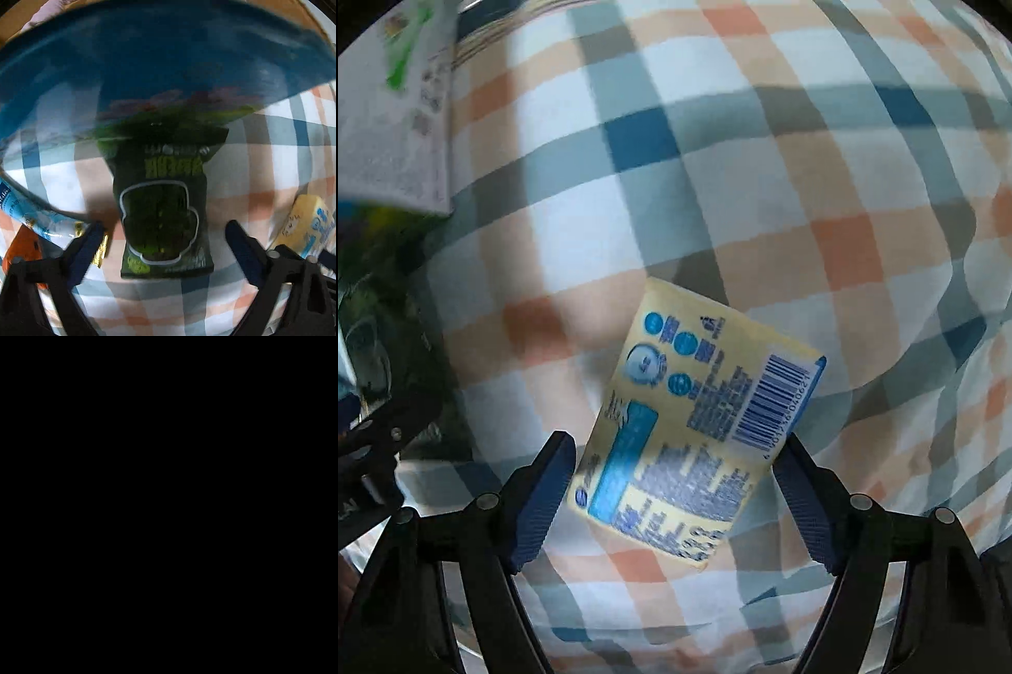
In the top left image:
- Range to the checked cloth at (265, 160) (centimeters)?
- 11.8 centimeters
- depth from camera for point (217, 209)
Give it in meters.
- 0.115 meters
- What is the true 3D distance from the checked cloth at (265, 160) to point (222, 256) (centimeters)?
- 9.1 centimeters
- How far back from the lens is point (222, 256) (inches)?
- 4.6 inches
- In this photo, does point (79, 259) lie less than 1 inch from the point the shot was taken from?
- Nope
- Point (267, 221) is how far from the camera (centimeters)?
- 12.0 centimeters
